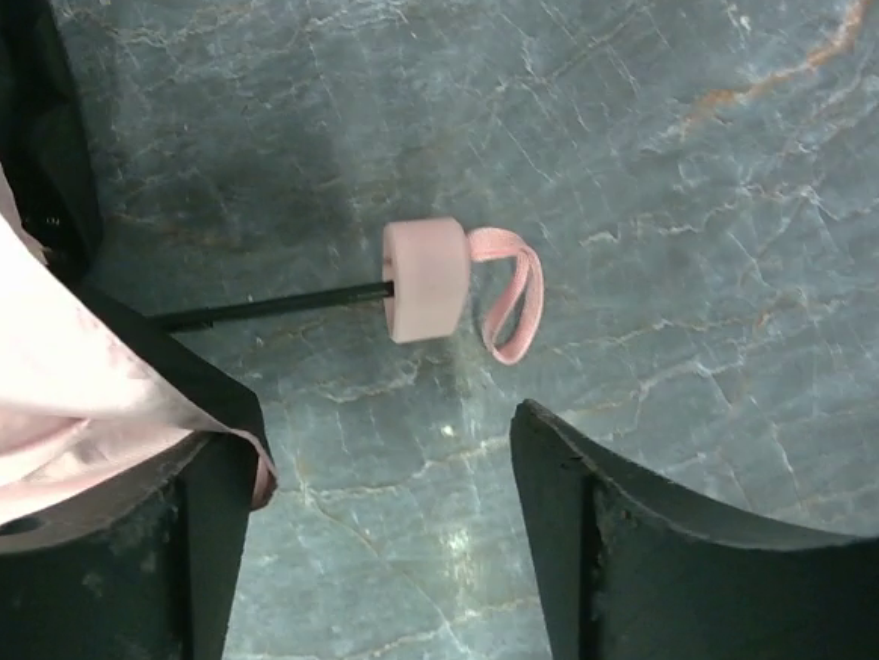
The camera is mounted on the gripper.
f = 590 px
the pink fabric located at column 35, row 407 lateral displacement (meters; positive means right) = -0.077
